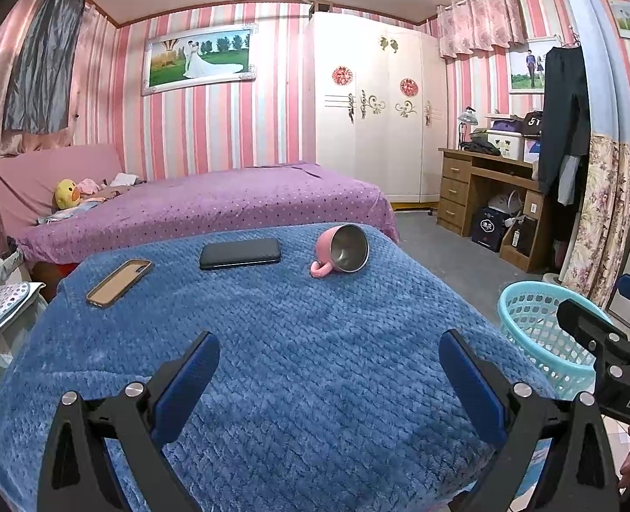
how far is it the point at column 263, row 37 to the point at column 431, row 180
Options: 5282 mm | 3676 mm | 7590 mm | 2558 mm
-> 2558 mm
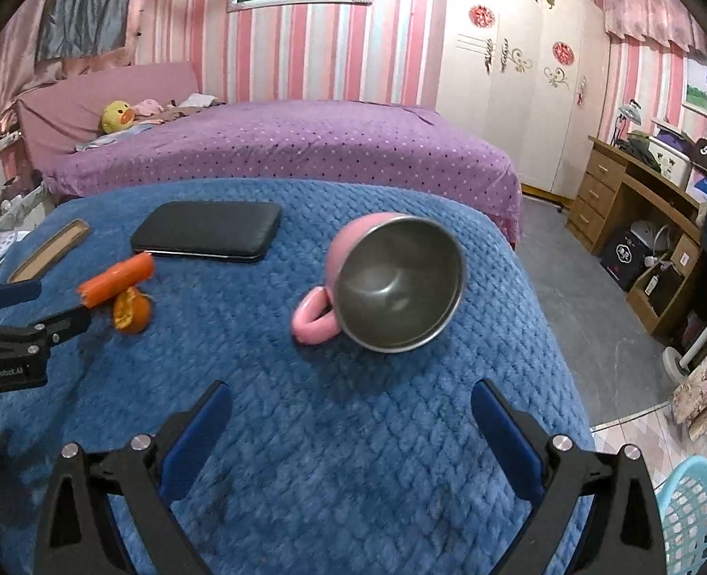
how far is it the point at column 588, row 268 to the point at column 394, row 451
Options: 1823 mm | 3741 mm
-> 1823 mm
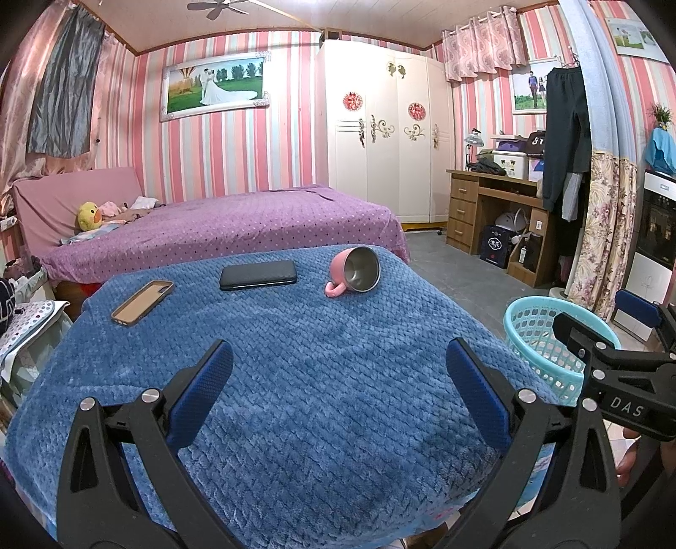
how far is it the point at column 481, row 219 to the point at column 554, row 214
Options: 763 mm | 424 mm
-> 763 mm
